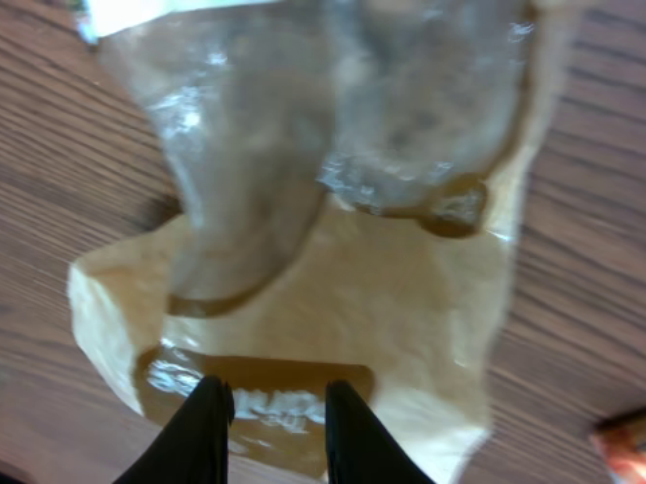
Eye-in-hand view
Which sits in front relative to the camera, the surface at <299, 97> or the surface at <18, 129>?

The surface at <299, 97> is nearer the lens.

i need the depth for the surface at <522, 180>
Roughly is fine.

That's 0.15 metres.

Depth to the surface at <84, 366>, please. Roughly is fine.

0.24 metres from the camera.

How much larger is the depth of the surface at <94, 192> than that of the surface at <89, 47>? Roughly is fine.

About 0.03 metres.

